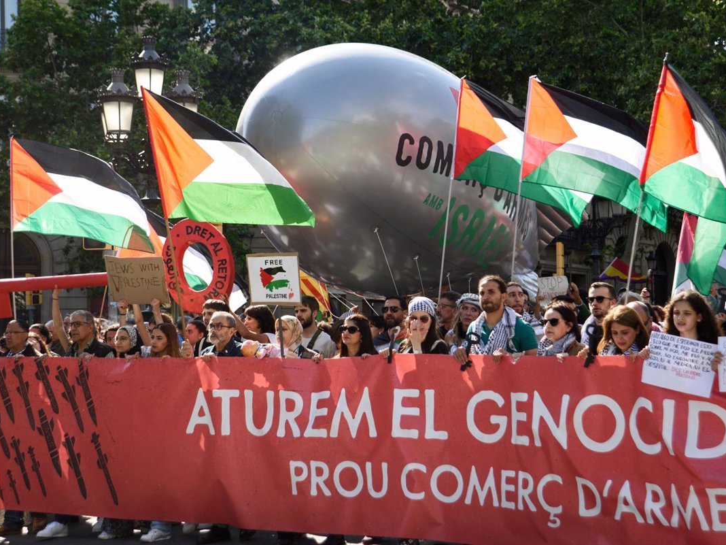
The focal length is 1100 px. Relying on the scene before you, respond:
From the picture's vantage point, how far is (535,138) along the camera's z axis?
29.4 ft

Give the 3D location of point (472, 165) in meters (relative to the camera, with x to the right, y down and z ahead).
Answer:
(0.95, -0.93, 9.54)

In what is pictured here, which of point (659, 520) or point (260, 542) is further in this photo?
point (260, 542)

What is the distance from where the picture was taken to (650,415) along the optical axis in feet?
19.7

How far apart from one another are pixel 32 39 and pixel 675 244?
24.1m

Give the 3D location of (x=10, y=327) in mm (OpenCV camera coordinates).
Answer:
(-2700, 422, 8471)

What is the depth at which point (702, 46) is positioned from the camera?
24.3 meters

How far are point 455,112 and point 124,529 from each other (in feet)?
16.2

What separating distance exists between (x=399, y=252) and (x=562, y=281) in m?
1.62

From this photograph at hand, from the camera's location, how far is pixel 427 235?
10476mm

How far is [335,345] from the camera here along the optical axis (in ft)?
28.6

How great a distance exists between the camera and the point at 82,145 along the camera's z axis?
82.1 feet

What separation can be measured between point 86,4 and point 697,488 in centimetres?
2445

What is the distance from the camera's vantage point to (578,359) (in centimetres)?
626

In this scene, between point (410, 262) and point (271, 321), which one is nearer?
point (271, 321)

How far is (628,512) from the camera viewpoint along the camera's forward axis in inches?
235

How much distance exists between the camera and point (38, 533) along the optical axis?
7.88 metres

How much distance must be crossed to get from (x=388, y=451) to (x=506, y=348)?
105cm

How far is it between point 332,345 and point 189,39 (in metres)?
21.4

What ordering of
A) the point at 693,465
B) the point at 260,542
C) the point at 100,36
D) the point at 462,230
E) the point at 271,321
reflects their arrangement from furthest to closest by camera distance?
the point at 100,36 → the point at 462,230 → the point at 271,321 → the point at 260,542 → the point at 693,465

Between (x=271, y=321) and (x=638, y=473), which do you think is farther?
(x=271, y=321)

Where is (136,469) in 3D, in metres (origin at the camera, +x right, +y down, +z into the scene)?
(-1.55, 1.35, 7.59)

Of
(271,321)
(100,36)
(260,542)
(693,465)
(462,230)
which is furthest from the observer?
(100,36)
